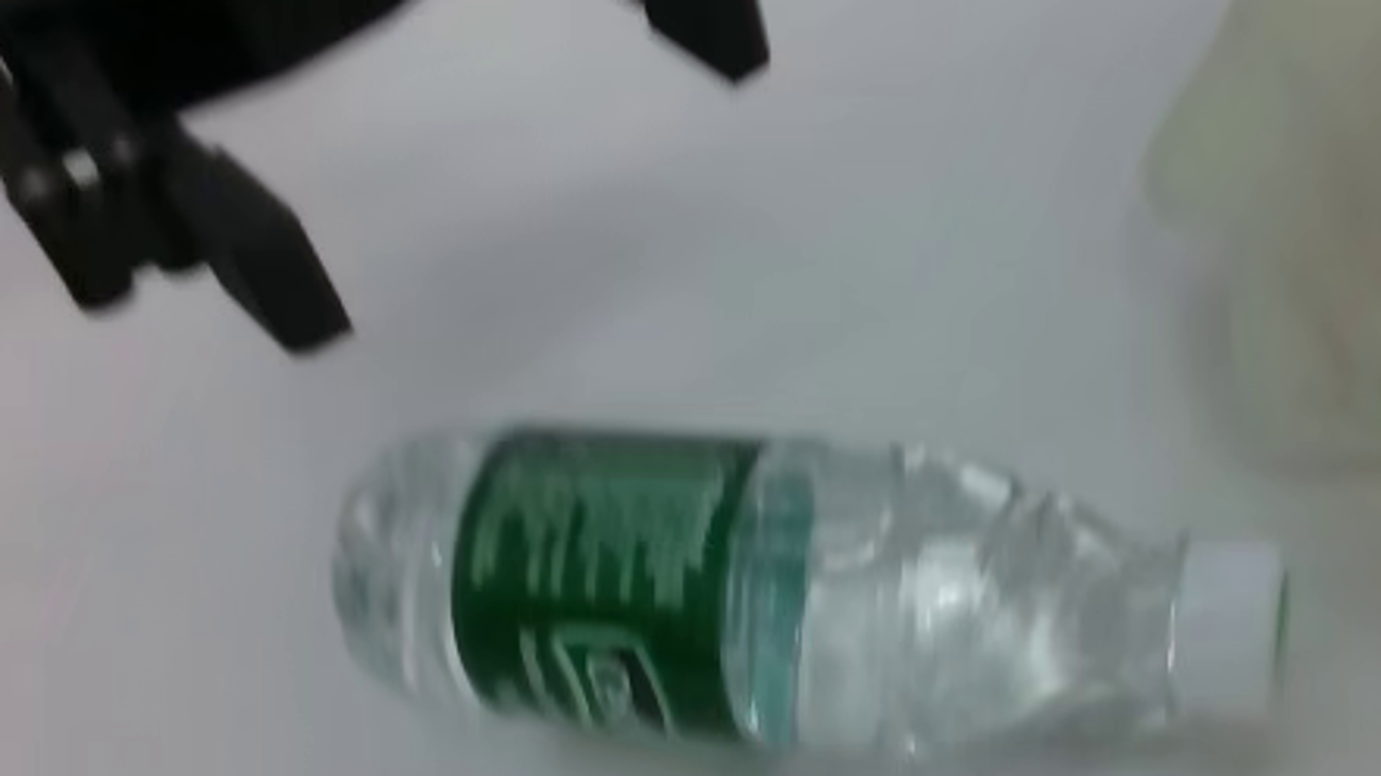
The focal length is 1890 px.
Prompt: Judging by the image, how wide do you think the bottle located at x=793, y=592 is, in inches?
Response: 2.2 in

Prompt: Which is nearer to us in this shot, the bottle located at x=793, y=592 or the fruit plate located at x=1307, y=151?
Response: the bottle

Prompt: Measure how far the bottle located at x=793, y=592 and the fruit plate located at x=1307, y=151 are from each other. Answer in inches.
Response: 6.7 in

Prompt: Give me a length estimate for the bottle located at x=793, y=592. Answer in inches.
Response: 7.0 in

